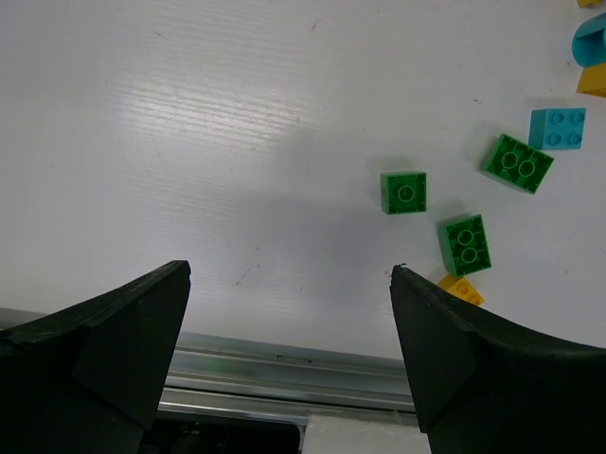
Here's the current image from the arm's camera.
is the green lego located at (518, 165) narrow enough for a gripper opening of 2 cm? (yes/no)
Answer: no
The green lego located at (518, 165) stays where it is. Does the yellow lego located at (459, 288) need to move up or down in the image to get there?
Answer: up
